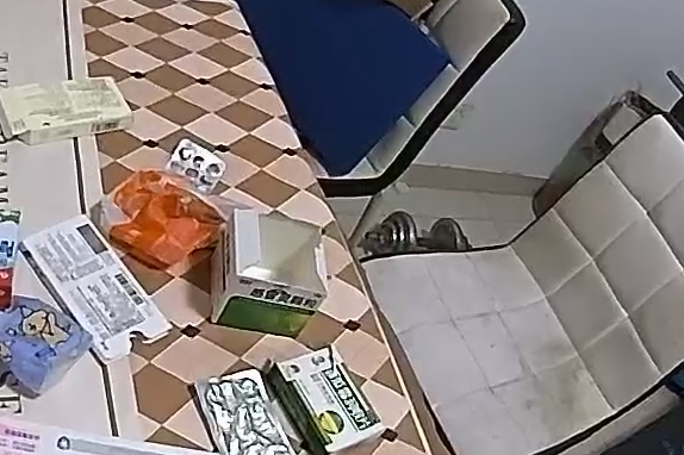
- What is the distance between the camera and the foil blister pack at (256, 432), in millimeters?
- 623 mm.
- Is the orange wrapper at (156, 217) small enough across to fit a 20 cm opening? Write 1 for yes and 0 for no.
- 1
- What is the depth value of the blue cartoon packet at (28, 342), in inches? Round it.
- 22 in.
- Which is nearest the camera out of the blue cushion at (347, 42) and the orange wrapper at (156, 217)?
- The orange wrapper.
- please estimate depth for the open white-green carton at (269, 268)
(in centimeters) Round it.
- 65 cm.
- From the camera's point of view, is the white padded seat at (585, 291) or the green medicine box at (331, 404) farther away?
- The white padded seat.
